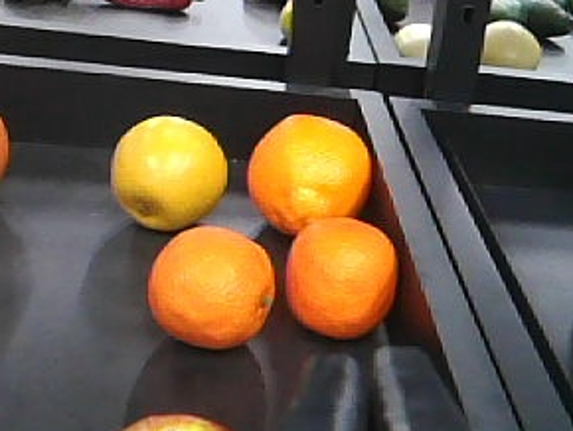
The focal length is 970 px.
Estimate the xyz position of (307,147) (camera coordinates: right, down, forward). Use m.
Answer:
(0.015, -0.050, 0.714)

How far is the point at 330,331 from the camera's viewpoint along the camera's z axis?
61.2 centimetres

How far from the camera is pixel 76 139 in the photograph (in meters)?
0.862

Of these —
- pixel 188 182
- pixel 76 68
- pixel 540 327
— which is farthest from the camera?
pixel 76 68

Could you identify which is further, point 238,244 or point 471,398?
point 238,244

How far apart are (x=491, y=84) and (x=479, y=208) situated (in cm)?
29.2

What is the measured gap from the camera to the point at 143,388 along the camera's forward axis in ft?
1.850

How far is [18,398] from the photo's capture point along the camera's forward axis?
54.6 centimetres

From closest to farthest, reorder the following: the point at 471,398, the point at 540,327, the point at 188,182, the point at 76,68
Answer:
the point at 471,398 < the point at 540,327 < the point at 188,182 < the point at 76,68

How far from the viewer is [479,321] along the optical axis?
1.785 ft

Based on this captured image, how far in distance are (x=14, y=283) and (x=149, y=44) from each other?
0.355 m

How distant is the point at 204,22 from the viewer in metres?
1.235

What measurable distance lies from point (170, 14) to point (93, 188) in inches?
20.53

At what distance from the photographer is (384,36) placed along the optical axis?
1.028 meters

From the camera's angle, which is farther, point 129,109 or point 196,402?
point 129,109

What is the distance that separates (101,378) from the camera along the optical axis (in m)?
0.568

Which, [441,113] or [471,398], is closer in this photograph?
[471,398]

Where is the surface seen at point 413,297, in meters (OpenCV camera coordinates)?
(0.077, 0.050, 0.585)

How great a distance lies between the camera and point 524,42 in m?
1.106

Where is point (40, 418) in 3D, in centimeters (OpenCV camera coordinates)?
(-12.8, 10.6, 53.3)

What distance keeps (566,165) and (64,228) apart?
0.448m

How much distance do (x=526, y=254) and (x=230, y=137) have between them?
27.8 centimetres

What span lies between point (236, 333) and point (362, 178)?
0.632 ft
